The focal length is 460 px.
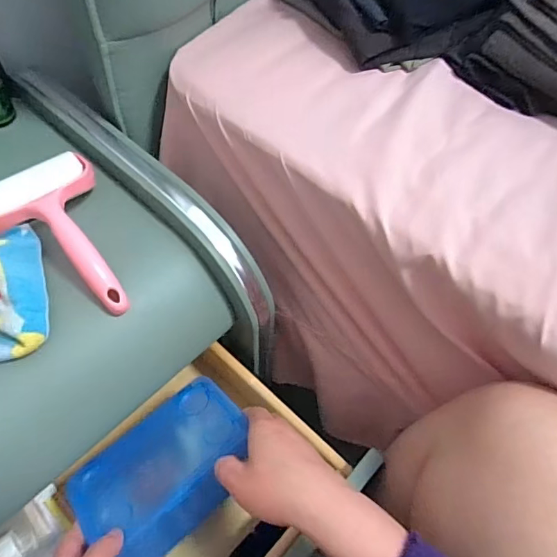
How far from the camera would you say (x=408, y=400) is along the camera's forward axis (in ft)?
1.629

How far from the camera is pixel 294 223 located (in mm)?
456

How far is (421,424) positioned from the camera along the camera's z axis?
0.427 m

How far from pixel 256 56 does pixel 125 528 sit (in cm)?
46.4

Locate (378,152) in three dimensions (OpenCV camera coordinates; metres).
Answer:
(0.087, -0.109, 0.404)

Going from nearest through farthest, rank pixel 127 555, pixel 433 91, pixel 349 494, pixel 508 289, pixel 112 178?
pixel 349 494 → pixel 508 289 → pixel 127 555 → pixel 433 91 → pixel 112 178

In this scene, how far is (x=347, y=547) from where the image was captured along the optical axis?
0.287 m

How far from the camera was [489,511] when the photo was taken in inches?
12.55

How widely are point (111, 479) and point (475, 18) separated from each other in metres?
0.556

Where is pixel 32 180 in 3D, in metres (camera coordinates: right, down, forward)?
(-0.235, -0.094, 0.445)

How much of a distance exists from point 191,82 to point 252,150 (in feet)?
0.335

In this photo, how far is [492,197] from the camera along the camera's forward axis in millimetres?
381

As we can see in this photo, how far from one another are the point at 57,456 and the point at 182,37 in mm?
454

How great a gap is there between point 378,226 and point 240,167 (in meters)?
0.159

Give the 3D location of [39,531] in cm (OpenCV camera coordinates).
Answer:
(-23.8, 25.2, 45.6)

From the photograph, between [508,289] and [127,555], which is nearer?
[508,289]

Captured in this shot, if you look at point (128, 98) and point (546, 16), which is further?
point (128, 98)

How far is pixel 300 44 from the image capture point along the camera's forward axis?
0.494 metres

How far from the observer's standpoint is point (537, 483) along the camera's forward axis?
0.305 metres

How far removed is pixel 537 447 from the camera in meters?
0.313

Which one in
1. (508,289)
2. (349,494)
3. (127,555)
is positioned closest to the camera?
(349,494)

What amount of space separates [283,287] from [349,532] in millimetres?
294

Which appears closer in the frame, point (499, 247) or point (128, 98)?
point (499, 247)
